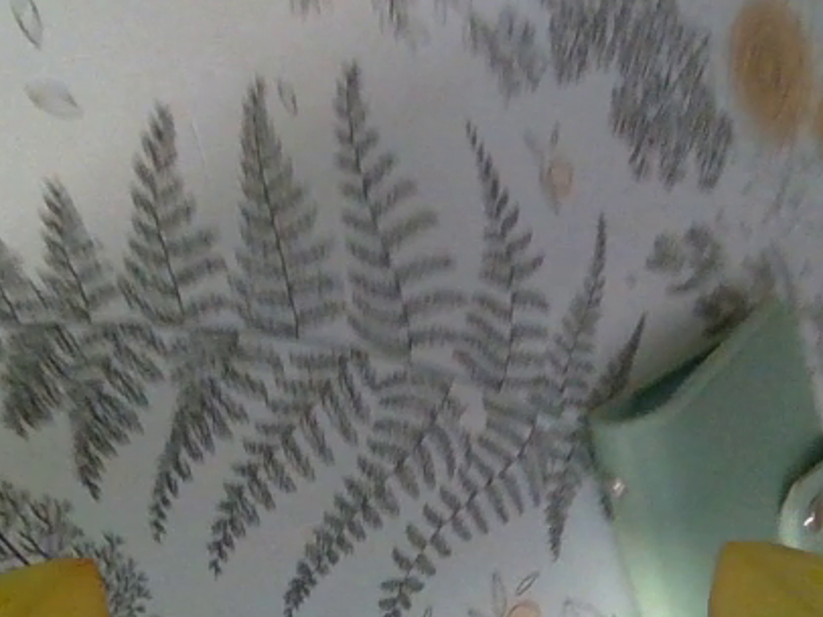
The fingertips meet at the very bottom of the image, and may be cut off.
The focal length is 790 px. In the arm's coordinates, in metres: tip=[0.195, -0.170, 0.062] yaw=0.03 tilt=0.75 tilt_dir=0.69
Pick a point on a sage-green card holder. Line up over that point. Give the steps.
Sage-green card holder: at (716, 455)
Going straight down, the gripper lands at: (228, 499)
Error right in the image ≈ 0.110 m
Error up in the image ≈ -0.004 m
Image right, in the arm's axes = (cos(yaw), sin(yaw)) = (cos(0.03), sin(0.03)) = (1.000, 0.030)
Image up, in the arm's axes = (-sin(yaw), cos(yaw)) = (-0.030, 1.000)
Move = error right * image right + error up * image up = 0.110 * (1.000, 0.030) + (-0.004) * (-0.030, 1.000) = (0.110, -0.001) m
Goal = tip + move = (0.195, -0.170) + (0.110, -0.001) = (0.305, -0.171) m
Length of the move = sqrt(0.110^2 + (-0.001)^2) = 0.110 m
Lined up already (within 0.02 m)? 0.110 >= 0.02, so no
